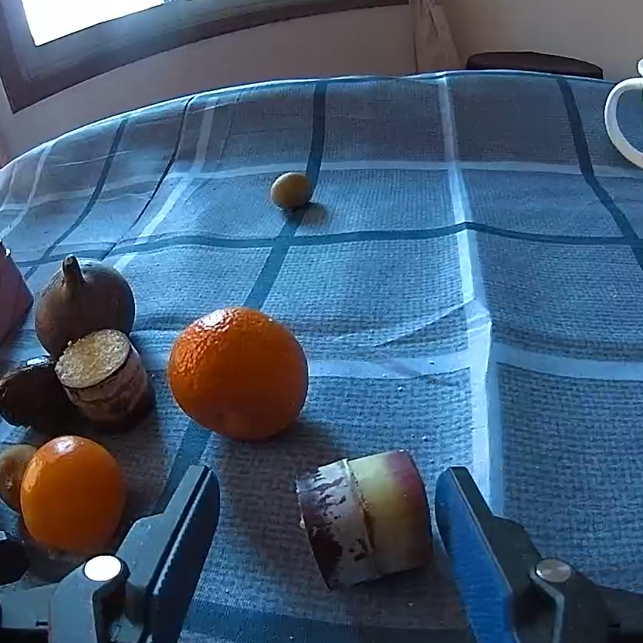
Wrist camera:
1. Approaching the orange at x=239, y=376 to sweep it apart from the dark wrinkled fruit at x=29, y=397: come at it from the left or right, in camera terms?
left
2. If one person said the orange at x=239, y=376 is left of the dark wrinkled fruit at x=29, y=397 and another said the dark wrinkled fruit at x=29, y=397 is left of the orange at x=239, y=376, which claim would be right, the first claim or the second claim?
the second claim
